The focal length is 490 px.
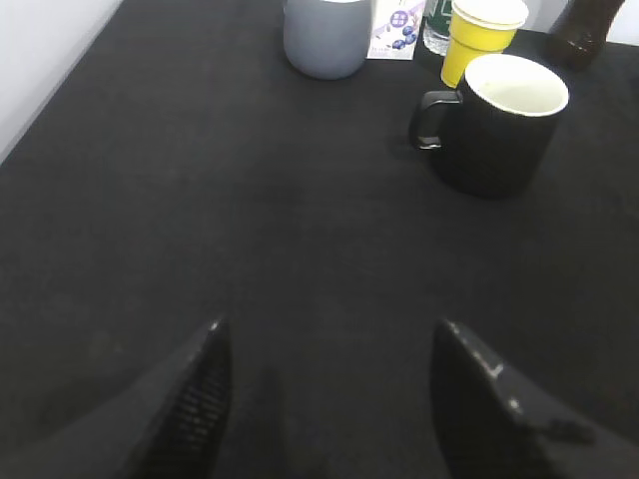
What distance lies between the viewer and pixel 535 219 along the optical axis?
396 mm

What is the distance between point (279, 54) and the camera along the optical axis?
20.99 inches

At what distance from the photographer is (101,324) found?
299 mm

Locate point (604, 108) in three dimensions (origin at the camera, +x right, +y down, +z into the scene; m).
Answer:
(0.301, -0.121, 0.524)

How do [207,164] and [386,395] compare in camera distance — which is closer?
[386,395]

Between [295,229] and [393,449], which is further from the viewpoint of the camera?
[295,229]

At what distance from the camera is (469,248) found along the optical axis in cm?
36.8

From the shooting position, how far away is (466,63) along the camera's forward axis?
1.647 ft

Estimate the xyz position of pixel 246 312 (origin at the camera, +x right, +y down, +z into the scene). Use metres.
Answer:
(-0.047, 0.057, 0.313)

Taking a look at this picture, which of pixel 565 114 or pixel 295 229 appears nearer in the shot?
pixel 295 229

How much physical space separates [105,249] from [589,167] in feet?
1.353

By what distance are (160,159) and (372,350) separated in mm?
230

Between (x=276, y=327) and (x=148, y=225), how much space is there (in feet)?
0.406

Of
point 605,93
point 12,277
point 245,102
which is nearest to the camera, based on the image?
point 12,277

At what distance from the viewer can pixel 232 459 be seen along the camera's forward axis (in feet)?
0.840

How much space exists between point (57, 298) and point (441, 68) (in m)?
0.444

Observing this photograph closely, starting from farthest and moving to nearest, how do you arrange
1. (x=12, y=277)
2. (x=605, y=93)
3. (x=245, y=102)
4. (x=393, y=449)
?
(x=605, y=93) → (x=245, y=102) → (x=12, y=277) → (x=393, y=449)

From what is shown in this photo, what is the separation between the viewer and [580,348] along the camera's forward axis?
0.319 m

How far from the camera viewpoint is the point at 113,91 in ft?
1.491

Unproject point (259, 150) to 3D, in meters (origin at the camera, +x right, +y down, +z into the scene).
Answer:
(-0.052, -0.062, 0.420)

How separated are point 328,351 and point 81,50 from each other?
42.2 centimetres

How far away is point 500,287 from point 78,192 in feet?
1.033

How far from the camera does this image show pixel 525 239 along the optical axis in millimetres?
379
